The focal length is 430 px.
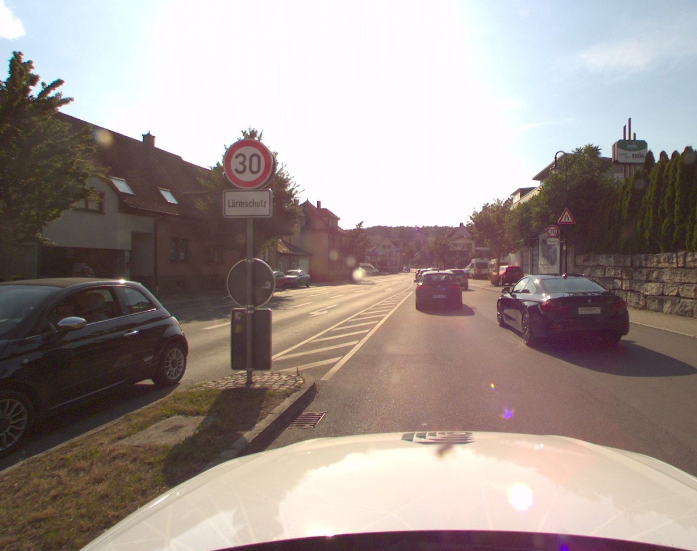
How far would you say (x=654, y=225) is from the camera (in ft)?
43.2

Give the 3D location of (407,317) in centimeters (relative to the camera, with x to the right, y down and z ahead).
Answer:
(195, 132, 1369)

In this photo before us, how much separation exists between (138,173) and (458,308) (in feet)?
76.7

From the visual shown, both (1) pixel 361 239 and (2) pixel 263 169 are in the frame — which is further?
(1) pixel 361 239

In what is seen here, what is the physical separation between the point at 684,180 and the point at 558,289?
826 cm

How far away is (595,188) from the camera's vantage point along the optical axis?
19.1 metres

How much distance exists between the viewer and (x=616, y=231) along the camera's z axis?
15748 millimetres

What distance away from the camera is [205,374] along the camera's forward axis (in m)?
7.16

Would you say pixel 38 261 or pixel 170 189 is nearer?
pixel 38 261

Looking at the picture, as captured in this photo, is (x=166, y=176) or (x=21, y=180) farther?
(x=166, y=176)

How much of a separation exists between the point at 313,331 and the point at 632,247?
11899 mm

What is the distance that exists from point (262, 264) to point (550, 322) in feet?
118

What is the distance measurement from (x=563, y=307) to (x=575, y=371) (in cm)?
139

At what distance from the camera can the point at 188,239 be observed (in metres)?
31.3

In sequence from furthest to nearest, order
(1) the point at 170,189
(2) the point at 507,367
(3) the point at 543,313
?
(1) the point at 170,189 > (3) the point at 543,313 > (2) the point at 507,367

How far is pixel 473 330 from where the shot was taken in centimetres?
1038

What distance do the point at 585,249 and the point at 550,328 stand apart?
47.0 ft

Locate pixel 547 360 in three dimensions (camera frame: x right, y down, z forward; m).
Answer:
(3.27, 1.38, 6.69)

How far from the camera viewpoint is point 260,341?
1029 cm

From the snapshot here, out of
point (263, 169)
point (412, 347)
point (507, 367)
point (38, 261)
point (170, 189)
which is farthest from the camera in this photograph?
point (170, 189)

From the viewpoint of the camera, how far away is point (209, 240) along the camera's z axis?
3019 centimetres

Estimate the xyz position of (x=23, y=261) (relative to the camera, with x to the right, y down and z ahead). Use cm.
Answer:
(-1355, -62, 2174)

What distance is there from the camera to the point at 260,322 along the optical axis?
14270 mm
